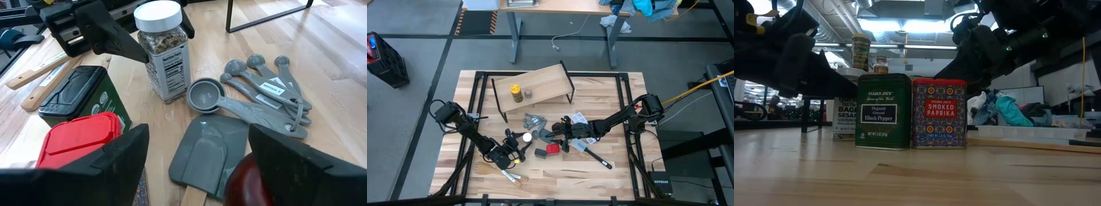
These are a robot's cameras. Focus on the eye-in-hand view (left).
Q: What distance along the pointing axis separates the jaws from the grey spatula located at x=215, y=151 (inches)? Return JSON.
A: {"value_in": 2.2}
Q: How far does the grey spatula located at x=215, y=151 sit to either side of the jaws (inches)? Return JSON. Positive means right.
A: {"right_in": 0.8}
